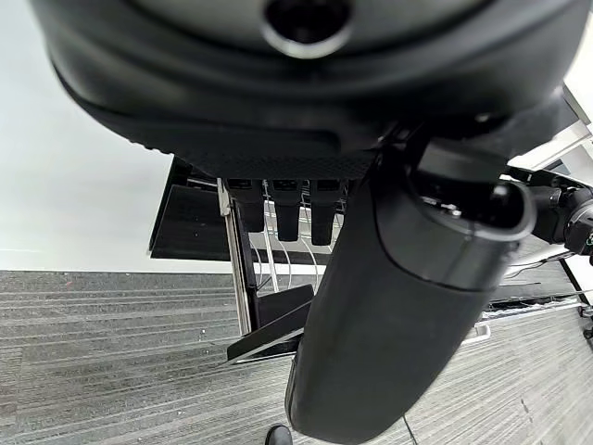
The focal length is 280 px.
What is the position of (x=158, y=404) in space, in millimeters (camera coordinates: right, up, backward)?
(-322, -360, -593)

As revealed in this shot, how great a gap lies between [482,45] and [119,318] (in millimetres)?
765

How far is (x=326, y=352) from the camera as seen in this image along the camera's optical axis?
75mm

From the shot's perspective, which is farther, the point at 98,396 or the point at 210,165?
the point at 98,396

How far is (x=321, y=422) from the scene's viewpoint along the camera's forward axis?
92mm

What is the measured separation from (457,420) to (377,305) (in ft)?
4.257

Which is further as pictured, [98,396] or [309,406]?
[98,396]

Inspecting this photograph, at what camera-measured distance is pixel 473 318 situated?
61mm

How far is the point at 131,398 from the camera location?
1.883 feet

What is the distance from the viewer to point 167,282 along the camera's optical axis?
2.312 feet

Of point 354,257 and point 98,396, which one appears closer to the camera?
point 354,257

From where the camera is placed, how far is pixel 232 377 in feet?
2.266

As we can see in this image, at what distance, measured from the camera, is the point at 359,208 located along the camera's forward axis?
0.061 m

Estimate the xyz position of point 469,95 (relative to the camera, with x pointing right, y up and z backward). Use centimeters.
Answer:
(2.6, 2.3, -4.8)

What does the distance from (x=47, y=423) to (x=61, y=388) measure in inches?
2.24

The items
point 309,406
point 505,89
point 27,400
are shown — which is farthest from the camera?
point 27,400

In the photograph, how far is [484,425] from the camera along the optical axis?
43.81 inches

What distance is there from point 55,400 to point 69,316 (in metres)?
0.155

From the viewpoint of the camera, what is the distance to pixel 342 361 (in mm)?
74

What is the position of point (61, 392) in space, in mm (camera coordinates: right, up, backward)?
(-471, -300, -524)

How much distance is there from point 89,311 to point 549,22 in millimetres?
779

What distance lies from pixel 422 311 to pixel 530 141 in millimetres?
39

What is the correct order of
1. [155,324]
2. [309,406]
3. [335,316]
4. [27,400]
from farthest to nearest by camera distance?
[155,324], [27,400], [309,406], [335,316]
